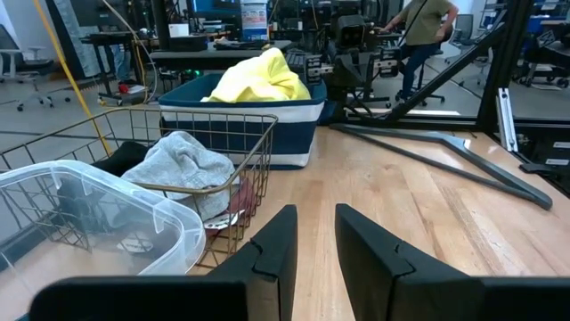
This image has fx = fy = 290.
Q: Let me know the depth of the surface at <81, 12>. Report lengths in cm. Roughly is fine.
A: Around 425 centimetres.
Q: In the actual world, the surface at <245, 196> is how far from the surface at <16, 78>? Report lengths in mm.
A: Around 5955 millimetres.
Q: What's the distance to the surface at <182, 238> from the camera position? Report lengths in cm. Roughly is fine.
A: Around 15 centimetres.
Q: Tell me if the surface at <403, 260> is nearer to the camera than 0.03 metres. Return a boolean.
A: False
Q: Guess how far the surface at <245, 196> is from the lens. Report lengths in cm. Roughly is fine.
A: Around 39 centimetres.
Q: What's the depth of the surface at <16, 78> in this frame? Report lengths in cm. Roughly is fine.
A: Around 444 centimetres.
